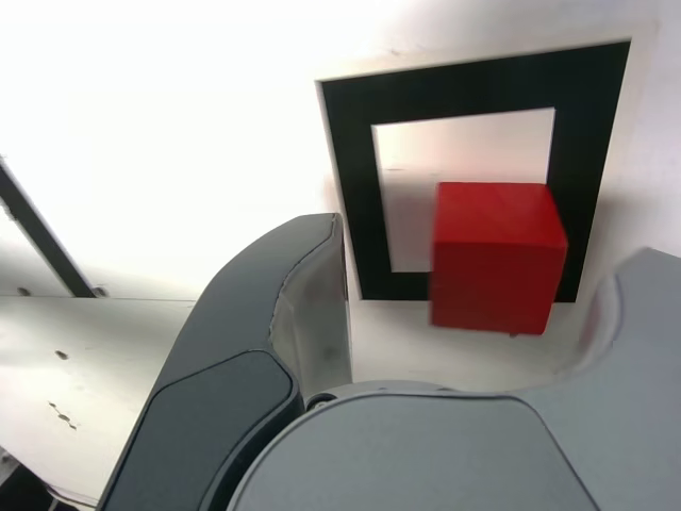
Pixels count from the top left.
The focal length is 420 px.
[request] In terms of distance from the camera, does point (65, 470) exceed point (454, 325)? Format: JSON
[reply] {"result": true}
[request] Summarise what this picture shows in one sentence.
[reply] A grey gripper is open around a red cube, which sits over the edge of a black square outline on a white surface.
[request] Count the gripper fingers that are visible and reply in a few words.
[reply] Two gripper fingers.
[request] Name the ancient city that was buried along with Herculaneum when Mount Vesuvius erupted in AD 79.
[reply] The city was Pompeii.
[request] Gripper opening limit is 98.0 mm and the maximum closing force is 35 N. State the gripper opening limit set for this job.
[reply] The gripper opening limit is 98.0 mm.
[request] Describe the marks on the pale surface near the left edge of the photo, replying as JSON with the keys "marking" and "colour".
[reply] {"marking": "small scattered spots", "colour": "dark"}
